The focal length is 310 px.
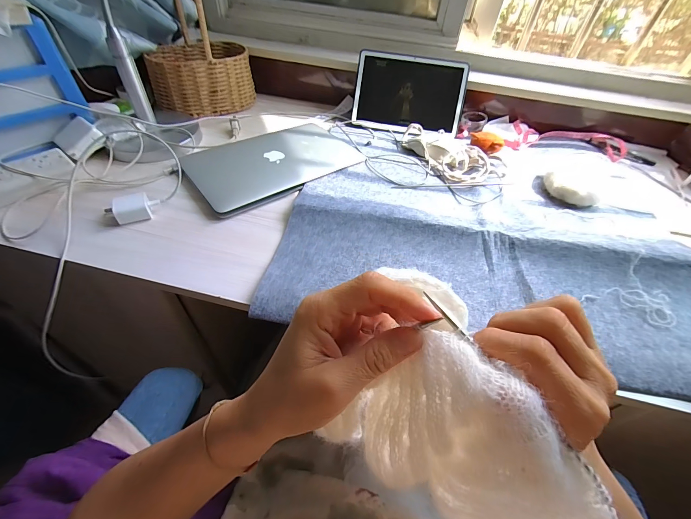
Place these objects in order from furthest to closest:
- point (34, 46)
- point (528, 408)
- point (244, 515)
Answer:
point (34, 46) > point (244, 515) > point (528, 408)

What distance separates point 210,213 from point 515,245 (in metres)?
0.46

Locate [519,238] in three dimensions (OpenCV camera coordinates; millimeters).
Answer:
(255, -30, 450)

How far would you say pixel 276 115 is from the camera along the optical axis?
74.5cm

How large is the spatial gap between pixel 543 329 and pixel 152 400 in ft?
1.40

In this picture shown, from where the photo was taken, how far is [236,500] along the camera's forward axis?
0.38 m

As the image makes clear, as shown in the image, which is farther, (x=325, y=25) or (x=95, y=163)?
(x=325, y=25)

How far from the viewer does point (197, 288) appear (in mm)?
382

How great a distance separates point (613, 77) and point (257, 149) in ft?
2.57

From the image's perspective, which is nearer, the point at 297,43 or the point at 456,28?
the point at 456,28

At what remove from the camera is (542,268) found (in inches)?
17.03

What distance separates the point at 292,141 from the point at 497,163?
0.42 metres

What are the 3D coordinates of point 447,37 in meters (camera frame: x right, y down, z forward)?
(0.236, -0.515, 0.712)

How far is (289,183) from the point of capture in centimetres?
53.6

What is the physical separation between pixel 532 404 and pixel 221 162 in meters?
0.56

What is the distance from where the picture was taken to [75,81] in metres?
0.55

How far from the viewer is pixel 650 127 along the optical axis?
716 millimetres

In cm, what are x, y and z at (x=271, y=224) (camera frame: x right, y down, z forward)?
(-11.6, -5.5, 48.0)

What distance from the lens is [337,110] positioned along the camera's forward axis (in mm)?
765

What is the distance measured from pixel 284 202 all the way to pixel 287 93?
1.661ft

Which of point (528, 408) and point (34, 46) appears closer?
point (528, 408)

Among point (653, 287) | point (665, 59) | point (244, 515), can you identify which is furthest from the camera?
point (665, 59)

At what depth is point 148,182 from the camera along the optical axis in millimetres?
532
